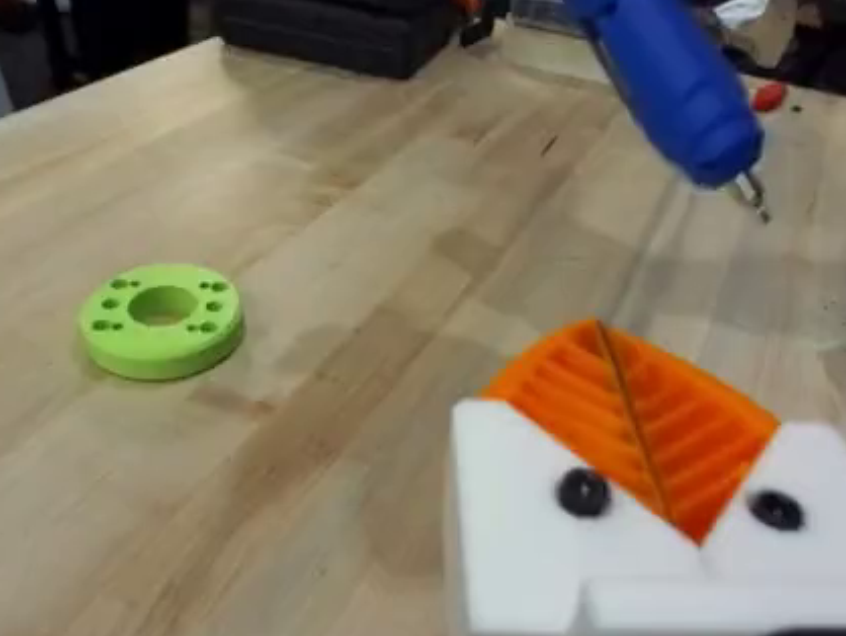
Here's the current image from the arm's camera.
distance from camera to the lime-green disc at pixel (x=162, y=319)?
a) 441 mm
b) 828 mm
a
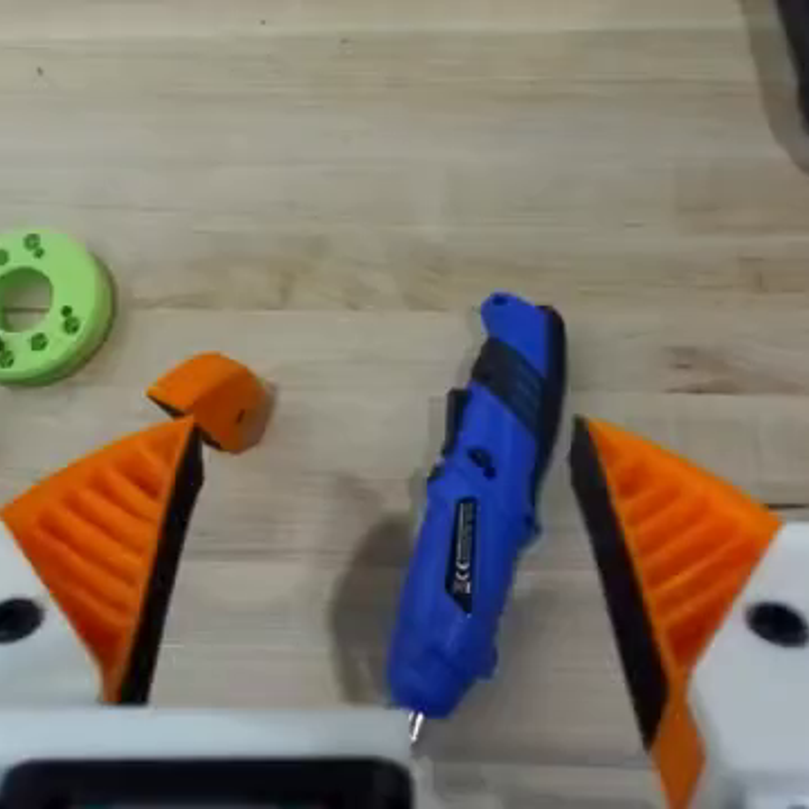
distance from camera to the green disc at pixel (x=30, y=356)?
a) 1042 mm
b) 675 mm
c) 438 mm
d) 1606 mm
c
